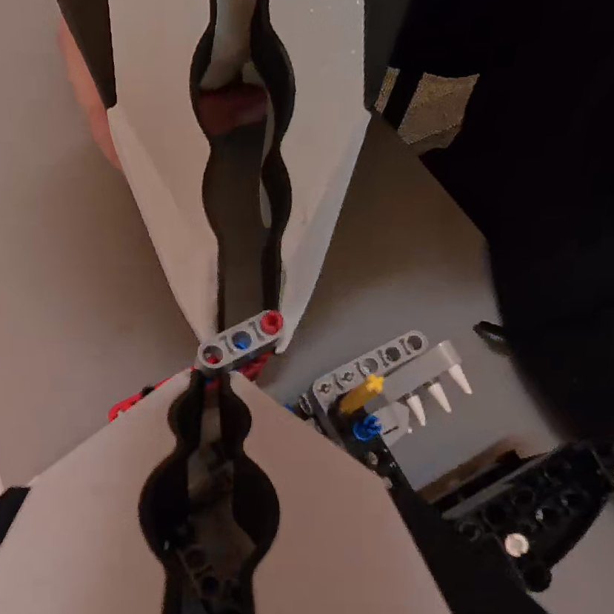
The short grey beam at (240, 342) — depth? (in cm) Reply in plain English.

The camera is 15.2 cm from the short grey beam at (240, 342).

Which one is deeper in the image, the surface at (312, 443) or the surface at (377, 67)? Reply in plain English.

Probably the surface at (377, 67).

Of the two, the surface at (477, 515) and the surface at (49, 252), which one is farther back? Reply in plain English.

The surface at (49, 252) is more distant.

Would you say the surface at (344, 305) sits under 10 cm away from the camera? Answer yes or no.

No.

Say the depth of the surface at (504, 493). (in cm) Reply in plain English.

Looks like 14.4 cm.

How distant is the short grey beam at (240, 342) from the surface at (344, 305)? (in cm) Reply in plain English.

They're about 10.0 cm apart.

